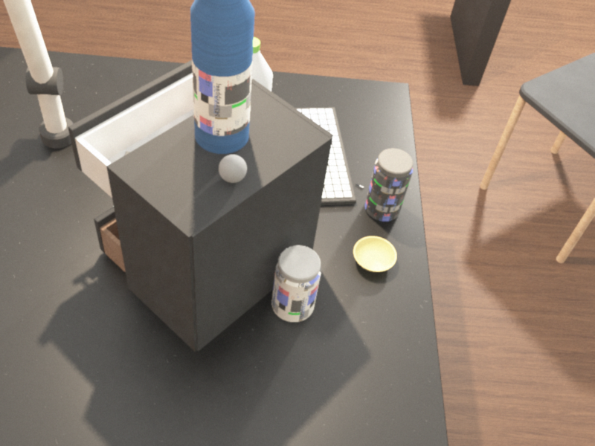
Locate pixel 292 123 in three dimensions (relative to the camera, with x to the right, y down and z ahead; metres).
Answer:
(-0.008, -0.166, 1.162)

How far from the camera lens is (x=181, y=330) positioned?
1.244 meters

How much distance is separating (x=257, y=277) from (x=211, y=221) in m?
0.273

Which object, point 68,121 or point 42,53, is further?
point 68,121

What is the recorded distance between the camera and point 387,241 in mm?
1423

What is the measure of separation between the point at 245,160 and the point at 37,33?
1.708 feet

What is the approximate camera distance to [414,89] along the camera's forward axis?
2849mm

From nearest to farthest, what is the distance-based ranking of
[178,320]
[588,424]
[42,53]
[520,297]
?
1. [178,320]
2. [42,53]
3. [588,424]
4. [520,297]

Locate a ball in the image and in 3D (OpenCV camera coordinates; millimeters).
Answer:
[232,168], at (-97, -82, 1034)

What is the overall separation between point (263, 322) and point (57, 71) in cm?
66.3

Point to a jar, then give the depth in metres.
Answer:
[296,283], 1.213 metres

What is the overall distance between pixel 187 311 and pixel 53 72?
0.604m

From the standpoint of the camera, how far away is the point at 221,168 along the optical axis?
1.042 meters

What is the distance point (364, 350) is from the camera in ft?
4.224

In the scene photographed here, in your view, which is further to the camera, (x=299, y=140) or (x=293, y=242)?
(x=293, y=242)

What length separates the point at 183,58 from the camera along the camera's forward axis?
2.842 metres

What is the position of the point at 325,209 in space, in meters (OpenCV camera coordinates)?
(0.060, -0.028, 1.495)

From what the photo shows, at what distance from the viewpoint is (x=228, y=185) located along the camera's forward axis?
106.2cm

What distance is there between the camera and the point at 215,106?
40.42 inches

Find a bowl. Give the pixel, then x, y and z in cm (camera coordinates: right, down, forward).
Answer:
(375, 253), at (16.0, 6.4, 142.7)
